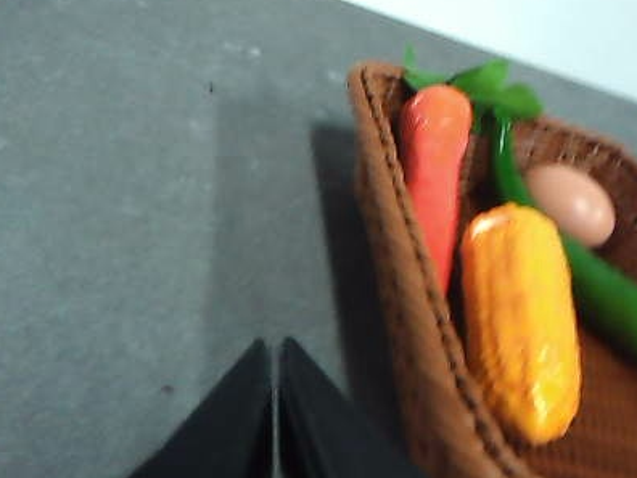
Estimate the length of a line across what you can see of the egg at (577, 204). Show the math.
True size ≈ 5.8 cm
Endpoints: (537, 164), (609, 236)
Size in pixels = √((609 - 537)² + (236 - 164)²) = 102 px
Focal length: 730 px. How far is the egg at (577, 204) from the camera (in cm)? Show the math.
Distance from the camera = focal length × true size / size in pixels = 730 × 5.8 / 102 = 41.5 cm
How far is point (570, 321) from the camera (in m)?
0.29
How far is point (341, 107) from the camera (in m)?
0.52
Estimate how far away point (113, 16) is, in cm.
51.1
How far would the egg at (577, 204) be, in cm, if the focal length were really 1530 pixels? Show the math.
Distance from the camera = focal length × true size / size in pixels = 1530 × 5.8 / 102 = 87.0 cm
